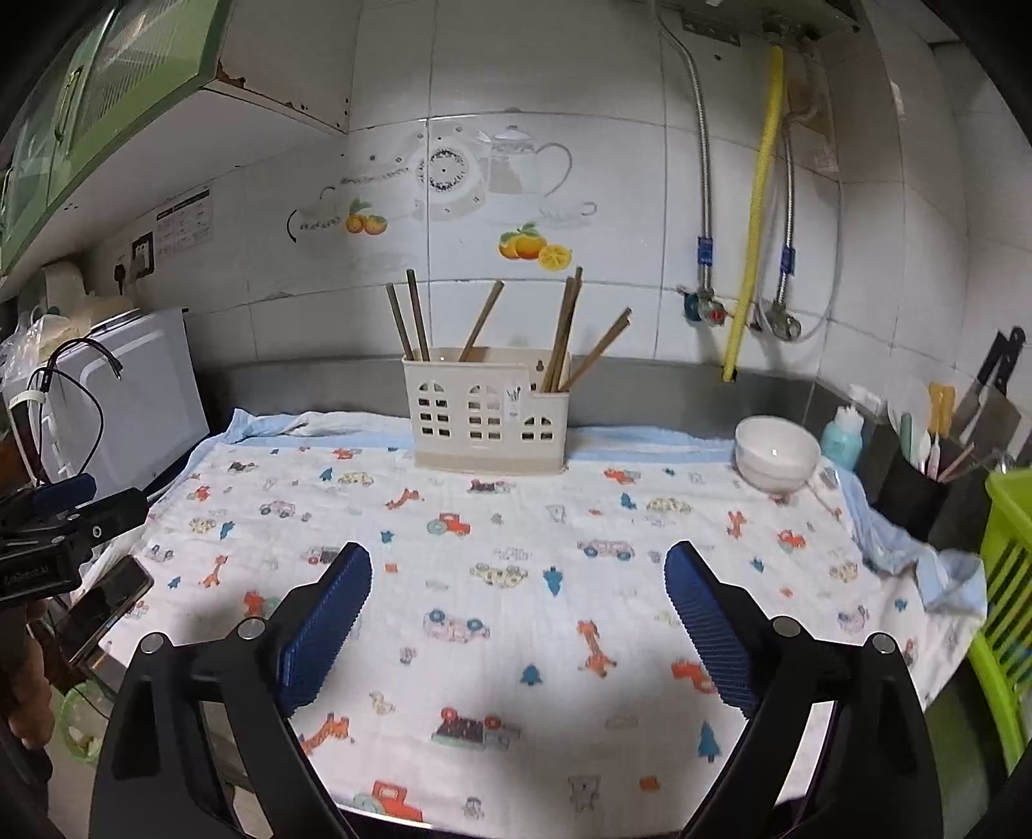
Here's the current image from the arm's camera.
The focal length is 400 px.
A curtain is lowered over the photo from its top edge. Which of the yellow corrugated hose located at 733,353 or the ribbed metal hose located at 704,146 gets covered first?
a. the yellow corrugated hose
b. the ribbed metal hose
b.
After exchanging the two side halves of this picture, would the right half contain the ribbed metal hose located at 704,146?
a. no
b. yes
a.
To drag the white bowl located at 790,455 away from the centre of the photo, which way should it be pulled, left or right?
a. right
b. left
a.
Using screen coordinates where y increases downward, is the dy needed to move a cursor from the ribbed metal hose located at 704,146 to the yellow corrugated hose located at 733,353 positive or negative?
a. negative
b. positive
b.
